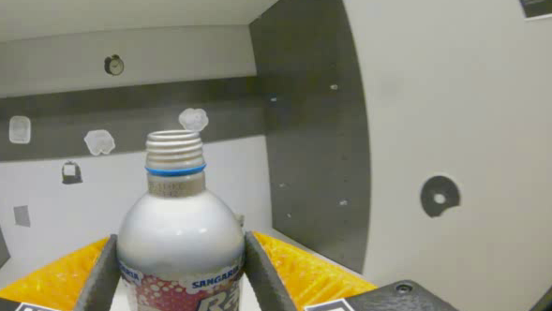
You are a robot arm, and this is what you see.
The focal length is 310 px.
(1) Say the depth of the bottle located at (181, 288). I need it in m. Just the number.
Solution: 0.107
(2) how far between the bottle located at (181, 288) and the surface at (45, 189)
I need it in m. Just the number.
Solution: 0.411
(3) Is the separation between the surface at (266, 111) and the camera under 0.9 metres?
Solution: yes
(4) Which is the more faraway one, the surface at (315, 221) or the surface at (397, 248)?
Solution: surface at (315, 221)
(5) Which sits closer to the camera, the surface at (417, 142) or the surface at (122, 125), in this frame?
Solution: surface at (417, 142)
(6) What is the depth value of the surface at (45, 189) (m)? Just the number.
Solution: 0.367
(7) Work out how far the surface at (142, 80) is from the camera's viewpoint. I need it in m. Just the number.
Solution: 0.423
